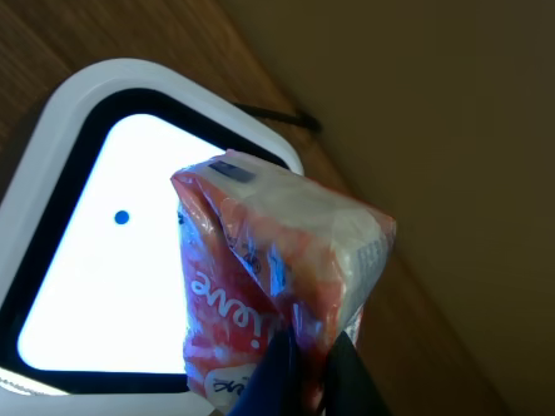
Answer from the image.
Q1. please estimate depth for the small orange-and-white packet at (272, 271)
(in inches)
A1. 3.5

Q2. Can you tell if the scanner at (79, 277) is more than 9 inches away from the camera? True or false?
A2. false

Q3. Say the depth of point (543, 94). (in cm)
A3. 19.5

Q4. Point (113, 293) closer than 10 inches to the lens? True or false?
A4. true

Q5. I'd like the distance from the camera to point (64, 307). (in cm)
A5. 11.1

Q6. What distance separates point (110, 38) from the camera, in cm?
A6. 19.5

